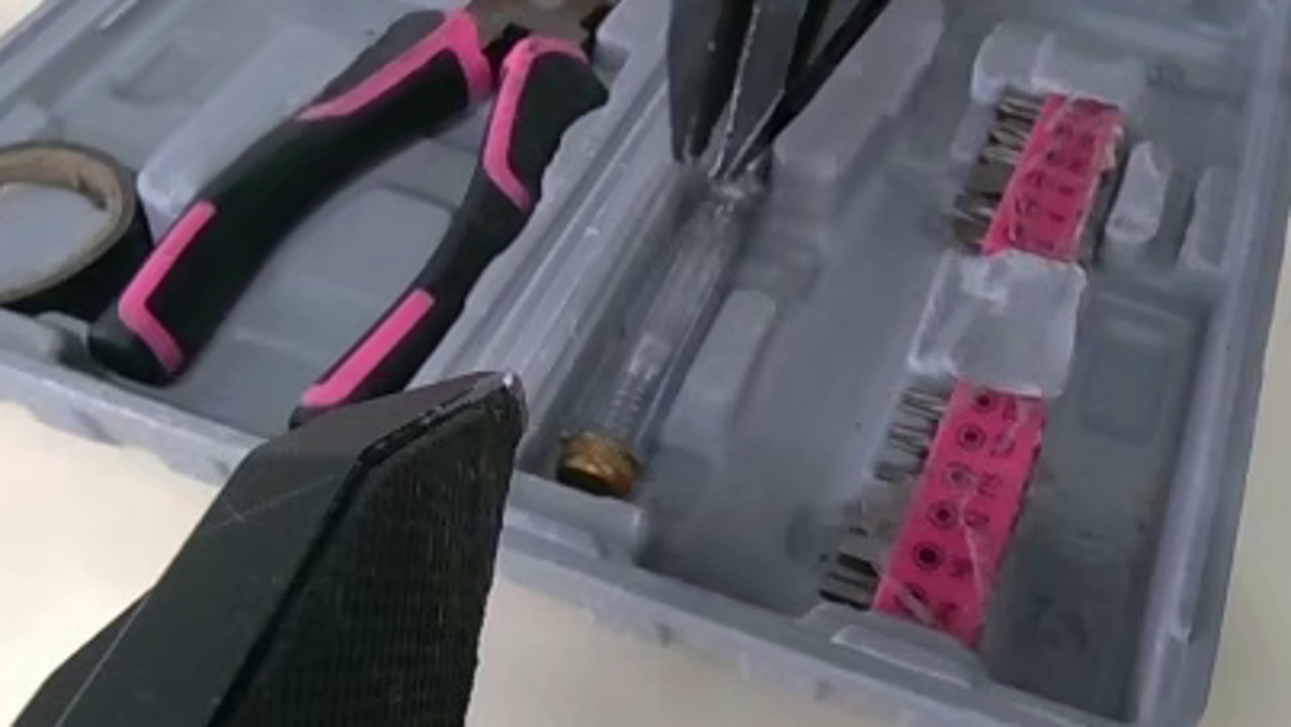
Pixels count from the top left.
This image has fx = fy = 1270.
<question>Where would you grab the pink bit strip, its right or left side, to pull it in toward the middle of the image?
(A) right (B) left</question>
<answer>(B) left</answer>
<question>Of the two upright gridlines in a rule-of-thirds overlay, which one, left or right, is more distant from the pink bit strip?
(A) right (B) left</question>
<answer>(B) left</answer>
